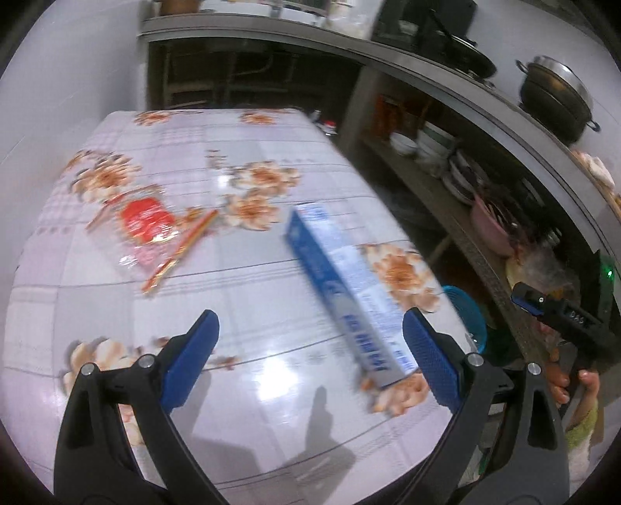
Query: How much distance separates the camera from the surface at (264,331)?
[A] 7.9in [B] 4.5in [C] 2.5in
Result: [A] 7.9in
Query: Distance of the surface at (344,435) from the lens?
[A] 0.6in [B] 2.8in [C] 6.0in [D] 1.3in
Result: [C] 6.0in
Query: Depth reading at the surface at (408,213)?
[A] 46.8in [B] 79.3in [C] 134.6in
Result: [A] 46.8in
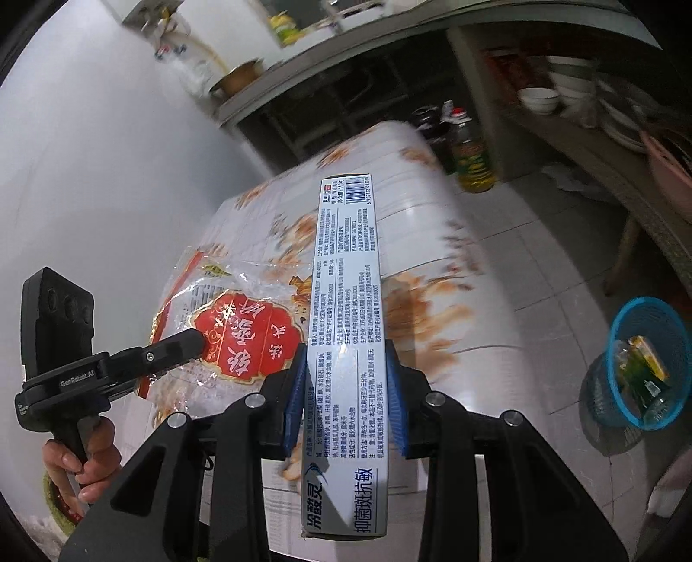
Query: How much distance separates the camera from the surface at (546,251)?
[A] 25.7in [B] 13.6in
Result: [A] 25.7in
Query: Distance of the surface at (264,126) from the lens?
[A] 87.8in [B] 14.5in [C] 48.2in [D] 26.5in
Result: [C] 48.2in
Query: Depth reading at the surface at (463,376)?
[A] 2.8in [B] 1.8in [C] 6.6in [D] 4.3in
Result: [C] 6.6in
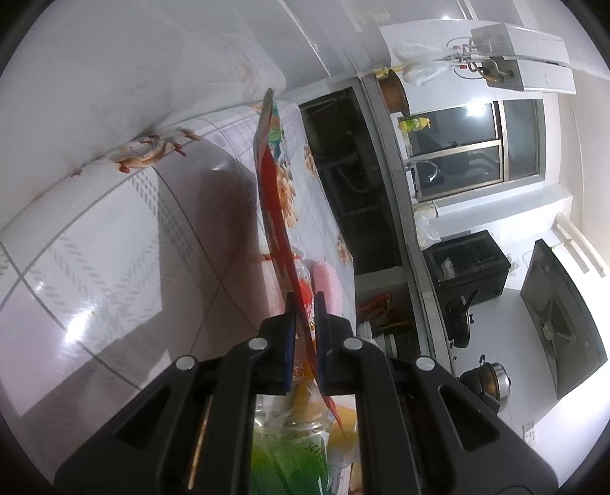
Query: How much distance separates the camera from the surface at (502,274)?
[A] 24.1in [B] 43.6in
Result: [B] 43.6in
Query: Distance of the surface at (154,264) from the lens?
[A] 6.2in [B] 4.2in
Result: [B] 4.2in
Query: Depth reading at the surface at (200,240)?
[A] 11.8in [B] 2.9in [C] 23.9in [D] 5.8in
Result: [D] 5.8in
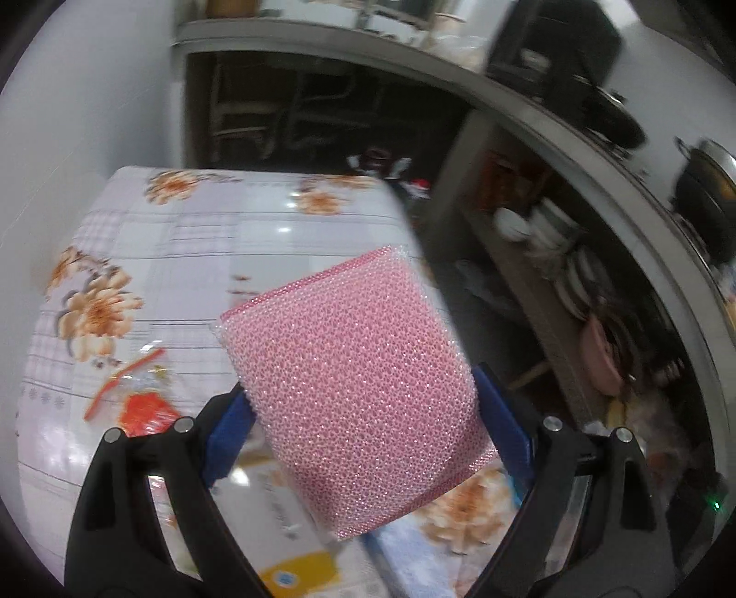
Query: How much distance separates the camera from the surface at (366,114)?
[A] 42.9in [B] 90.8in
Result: [A] 42.9in
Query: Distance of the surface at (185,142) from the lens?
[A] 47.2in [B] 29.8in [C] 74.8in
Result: [B] 29.8in
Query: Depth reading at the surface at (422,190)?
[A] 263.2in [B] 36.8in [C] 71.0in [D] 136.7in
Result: [B] 36.8in
